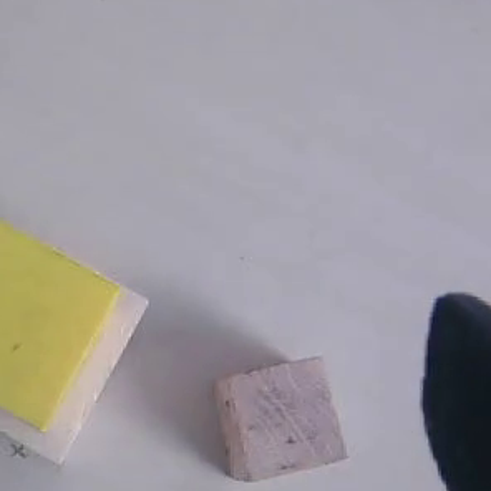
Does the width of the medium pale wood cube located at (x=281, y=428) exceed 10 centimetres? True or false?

False

